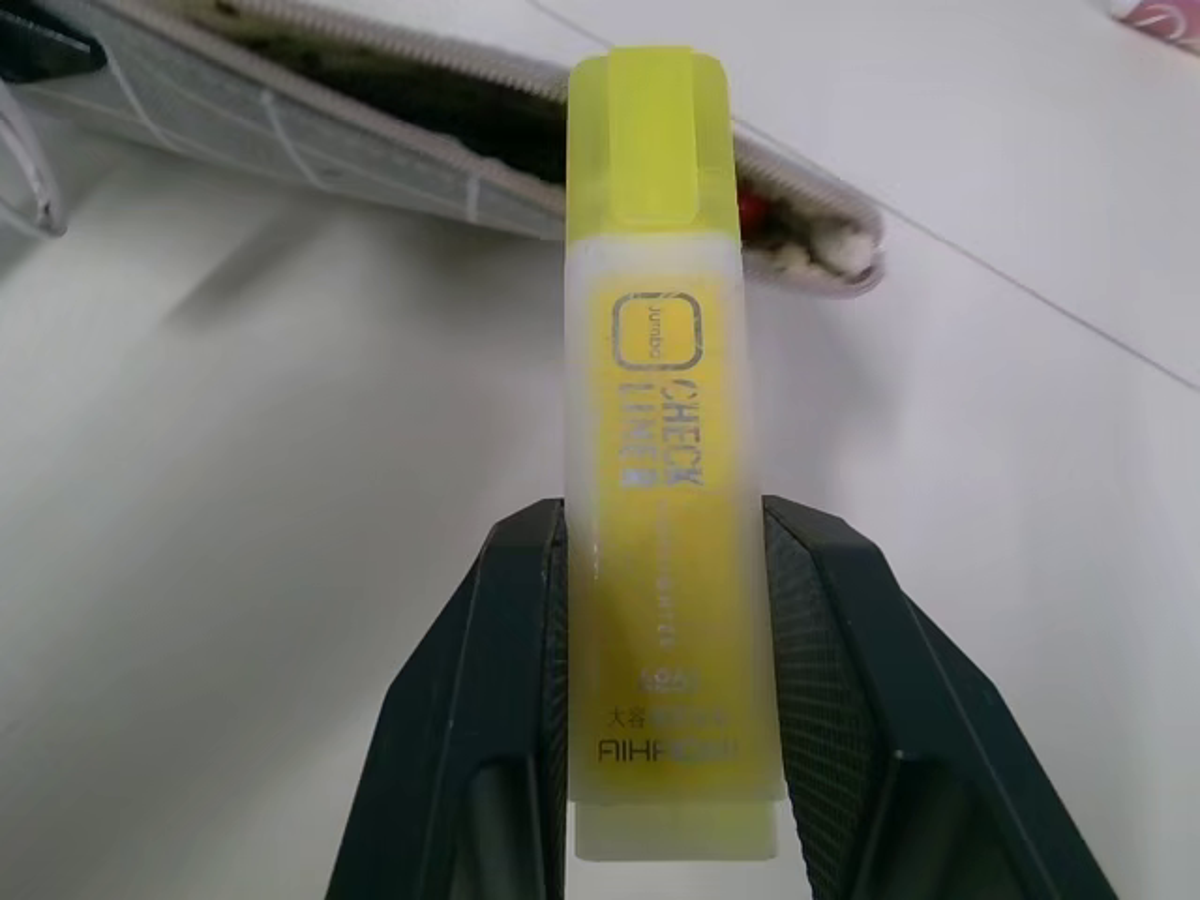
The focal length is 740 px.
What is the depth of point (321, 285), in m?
0.23
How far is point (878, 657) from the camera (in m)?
0.06
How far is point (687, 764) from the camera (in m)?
0.08
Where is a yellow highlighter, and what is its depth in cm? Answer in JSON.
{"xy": [677, 779], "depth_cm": 8.1}
